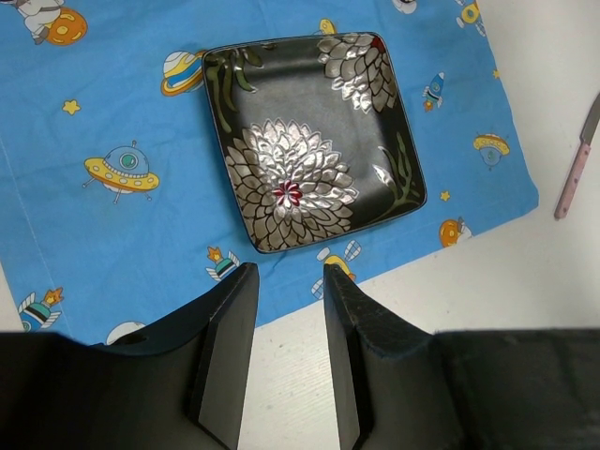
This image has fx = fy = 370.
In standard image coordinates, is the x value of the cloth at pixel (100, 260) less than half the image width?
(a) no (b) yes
b
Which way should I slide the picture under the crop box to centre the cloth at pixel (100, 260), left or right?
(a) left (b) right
b
